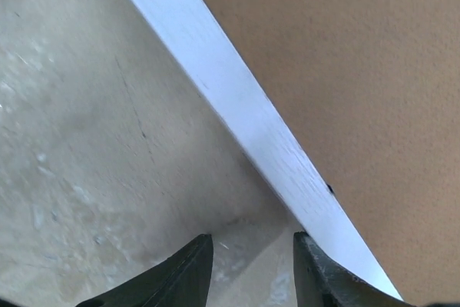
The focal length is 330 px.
- Euclidean distance to the brown backing board @ (429, 90) from fingertips: 112 millimetres
- the white bar @ (178, 15) separation from fingertips: 94 millimetres
